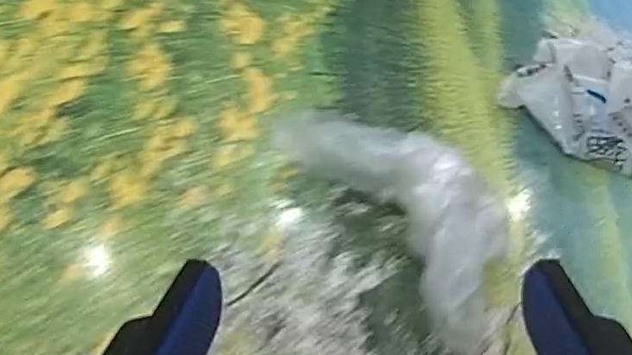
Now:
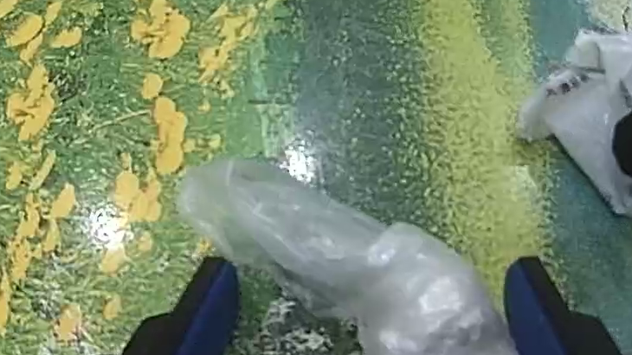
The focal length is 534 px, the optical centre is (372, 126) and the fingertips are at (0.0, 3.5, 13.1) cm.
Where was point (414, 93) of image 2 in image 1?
[420, 74]
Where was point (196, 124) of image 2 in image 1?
[277, 84]
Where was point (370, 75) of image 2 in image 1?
[390, 62]
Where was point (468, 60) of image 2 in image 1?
[456, 56]
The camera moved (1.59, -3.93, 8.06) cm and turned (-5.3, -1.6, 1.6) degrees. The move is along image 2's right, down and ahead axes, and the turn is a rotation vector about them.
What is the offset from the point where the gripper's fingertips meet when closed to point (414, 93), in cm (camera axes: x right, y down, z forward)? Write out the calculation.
Match in image 1: (420, 74)
Lens distortion: small
With the camera's turn undone = (420, 74) rotated by (5.3, 1.6, -1.6) degrees = (434, 22)
Disparity in y = 22 - 93 = -71 px
Pixels from centre = 22 - 126 = -104 px
Depth = (focal length * move down - pixels from centre * move ahead) / disparity = (534 * (-3.93) - (-104) * 8.06) / (-71) = (-2098.62 - (-838.24)) / (-71) = -1260.38 / (-71) = 17.8 cm
Right of the camera = (x - centre x) * depth / focal length = (414 - 372) * 17.8 / 534 = 1.4 cm
Down from the camera = (y - centre y) * depth / focal length = (93 - 126) * 17.8 / 534 = -1.1 cm
Offset = (right, down, depth) - fingertips = (1.4, -1.1, 17.8) - (0.0, 3.5, 13.1) = (1.4, -4.6, 4.7) cm
Would closing now pinch that exact spot? no
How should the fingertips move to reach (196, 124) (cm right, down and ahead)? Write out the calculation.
Match in image 1: (277, 84)
Lens distortion: small
With the camera's turn undone = (277, 84) rotated by (5.3, 1.6, -1.6) degrees = (289, 37)
Disparity in x = 289 - 196 = 93 px
Pixels from centre = 289 - 372 = -83 px
Depth = (focal length * move right - pixels from centre * move ahead) / disparity = (534 * 1.59 - (-83) * 8.06) / 93 = (849.06 - (-668.98)) / 93 = 1518.04 / 93 = 16.3 cm
Right of the camera ≈ -5.6 cm
Down from the camera ≈ -0.1 cm
Offset = (right, down, depth) - fingertips = (-5.6, -0.1, 16.3) - (0.0, 3.5, 13.1) = (-5.6, -3.6, 3.2) cm
Would closing now pinch that exact spot? no
